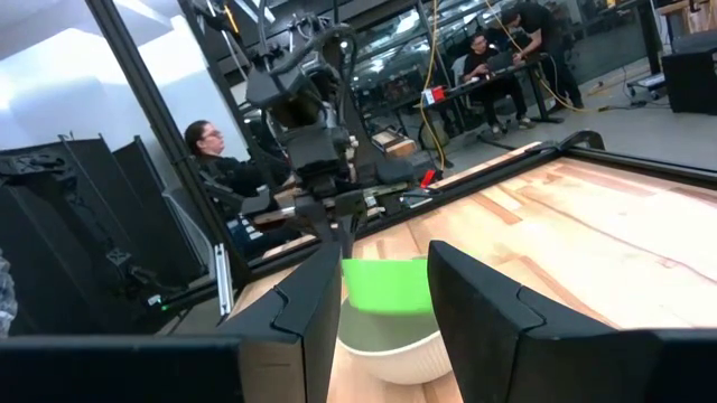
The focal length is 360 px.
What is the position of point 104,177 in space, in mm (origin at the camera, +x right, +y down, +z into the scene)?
(-1873, -175, 2683)

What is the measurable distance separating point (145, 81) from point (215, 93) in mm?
2905

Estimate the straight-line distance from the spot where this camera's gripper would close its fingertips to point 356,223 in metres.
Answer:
0.28

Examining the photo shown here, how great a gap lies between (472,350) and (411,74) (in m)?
4.22

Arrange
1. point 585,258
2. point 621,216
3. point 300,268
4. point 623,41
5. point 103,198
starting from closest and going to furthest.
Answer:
1. point 300,268
2. point 585,258
3. point 621,216
4. point 103,198
5. point 623,41

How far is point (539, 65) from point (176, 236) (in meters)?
3.99

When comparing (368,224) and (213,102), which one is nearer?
(368,224)

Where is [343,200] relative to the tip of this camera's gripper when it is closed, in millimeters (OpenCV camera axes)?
(-25, -19, 263)

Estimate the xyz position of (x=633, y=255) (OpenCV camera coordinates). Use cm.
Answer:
(29.5, 5.9, 38.7)

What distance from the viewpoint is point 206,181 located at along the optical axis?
75.5 cm

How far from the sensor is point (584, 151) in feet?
2.26

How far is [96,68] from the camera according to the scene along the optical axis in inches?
116.21

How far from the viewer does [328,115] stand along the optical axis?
1.183ft

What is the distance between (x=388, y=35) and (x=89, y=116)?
2937mm

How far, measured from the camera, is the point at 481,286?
0.248 ft

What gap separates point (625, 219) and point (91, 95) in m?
3.65

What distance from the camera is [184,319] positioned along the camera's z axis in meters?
0.79

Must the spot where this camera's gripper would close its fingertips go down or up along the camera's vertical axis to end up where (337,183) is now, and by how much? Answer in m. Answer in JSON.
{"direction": "up", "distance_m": 0.037}

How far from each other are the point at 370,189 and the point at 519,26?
4.22 meters

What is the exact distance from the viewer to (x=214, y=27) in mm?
1979

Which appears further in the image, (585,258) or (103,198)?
(103,198)

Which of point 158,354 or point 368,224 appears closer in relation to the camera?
point 158,354

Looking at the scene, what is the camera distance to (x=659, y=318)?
0.995 feet

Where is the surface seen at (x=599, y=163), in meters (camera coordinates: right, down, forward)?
(0.427, -0.065, 0.639)

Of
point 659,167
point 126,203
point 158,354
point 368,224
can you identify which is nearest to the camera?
point 158,354

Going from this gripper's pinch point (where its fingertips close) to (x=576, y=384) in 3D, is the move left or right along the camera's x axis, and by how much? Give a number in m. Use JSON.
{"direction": "right", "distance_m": 0.018}

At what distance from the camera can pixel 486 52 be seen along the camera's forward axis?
3651 mm
